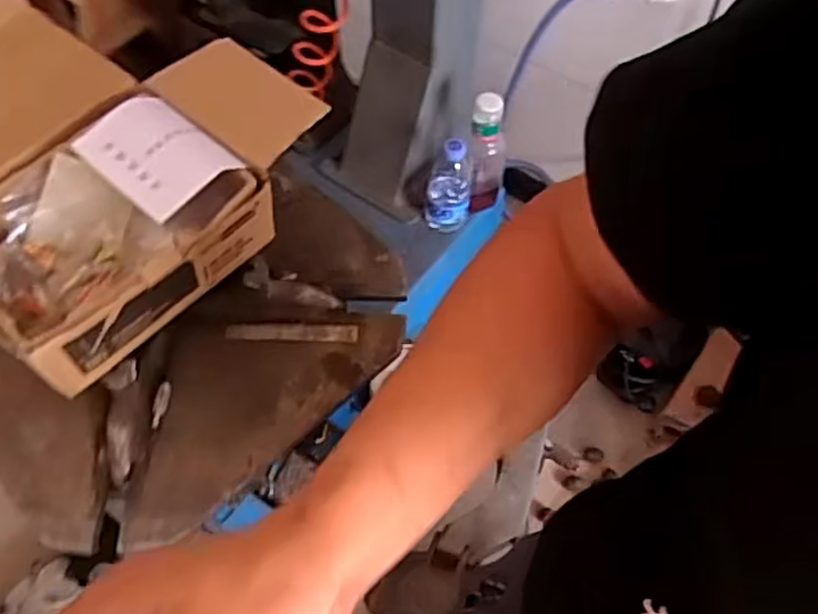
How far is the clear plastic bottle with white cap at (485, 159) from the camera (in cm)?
110.0
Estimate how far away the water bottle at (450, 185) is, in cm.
111.8
